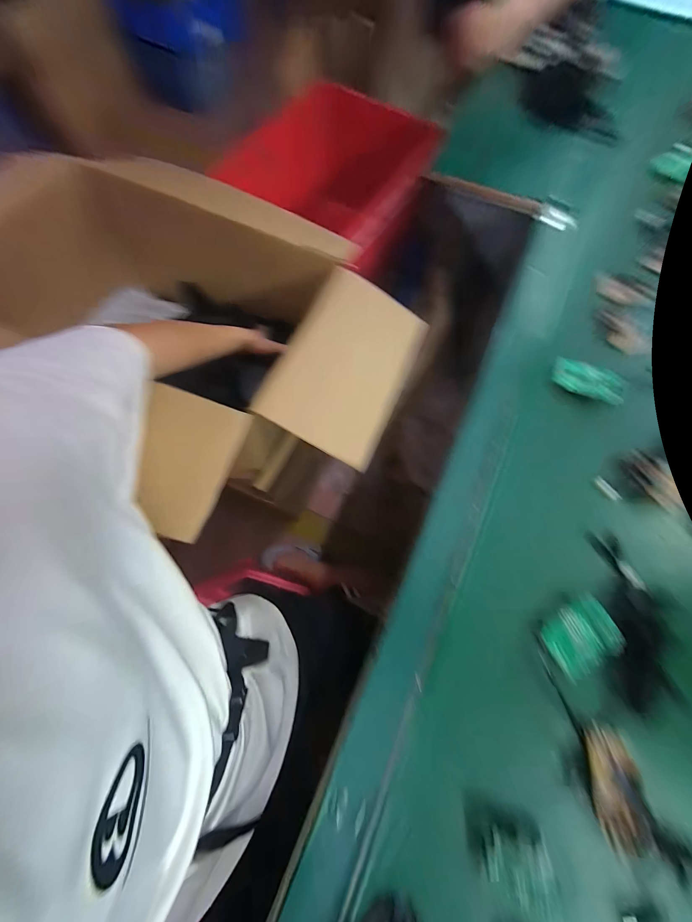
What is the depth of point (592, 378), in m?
0.431
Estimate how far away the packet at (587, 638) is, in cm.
34.5
